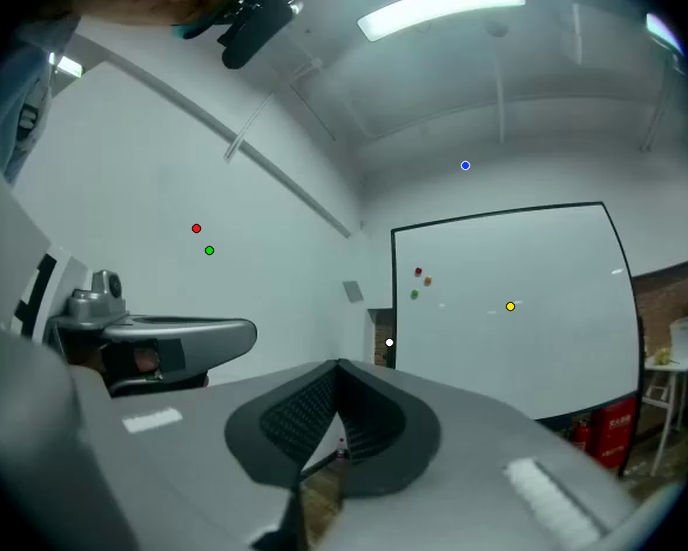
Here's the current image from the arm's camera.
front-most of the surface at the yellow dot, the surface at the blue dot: The surface at the yellow dot.
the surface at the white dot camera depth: 153.7 cm.
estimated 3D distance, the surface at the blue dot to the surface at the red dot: 228.8 cm.
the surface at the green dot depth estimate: 71.9 cm.
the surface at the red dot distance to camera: 67.2 cm.
